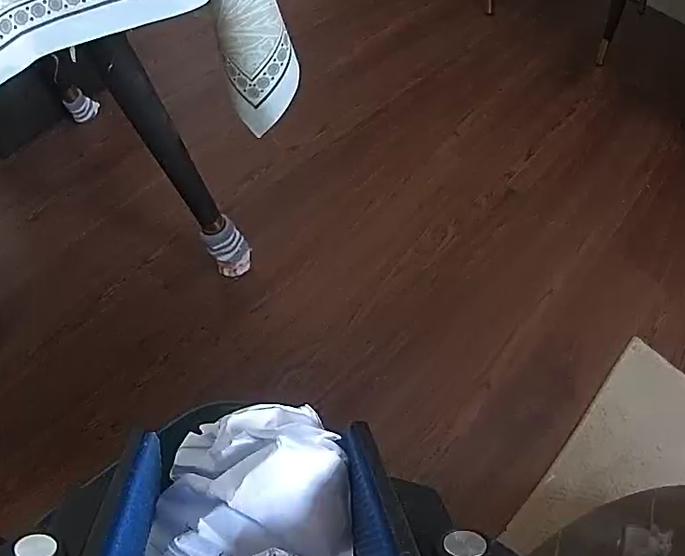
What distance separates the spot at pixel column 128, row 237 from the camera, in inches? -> approximately 33.2 inches
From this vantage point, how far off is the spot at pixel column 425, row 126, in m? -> approximately 0.984 meters
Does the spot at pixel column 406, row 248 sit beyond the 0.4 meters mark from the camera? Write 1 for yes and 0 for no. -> 1
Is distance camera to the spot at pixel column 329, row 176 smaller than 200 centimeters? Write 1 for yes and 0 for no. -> 1
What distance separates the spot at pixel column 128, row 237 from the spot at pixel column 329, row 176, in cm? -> approximately 33.4 centimeters
